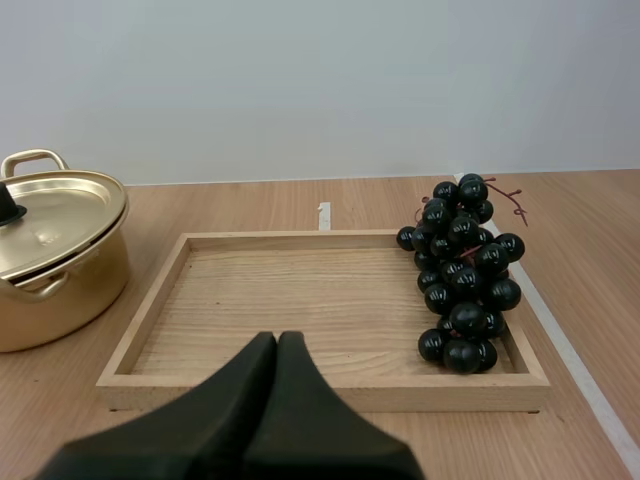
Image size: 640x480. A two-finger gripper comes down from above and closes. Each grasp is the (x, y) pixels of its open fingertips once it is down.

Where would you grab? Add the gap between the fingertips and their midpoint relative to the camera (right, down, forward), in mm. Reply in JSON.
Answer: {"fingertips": [[407, 246], [521, 280]], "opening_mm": 81, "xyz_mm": [98, 14, 275]}

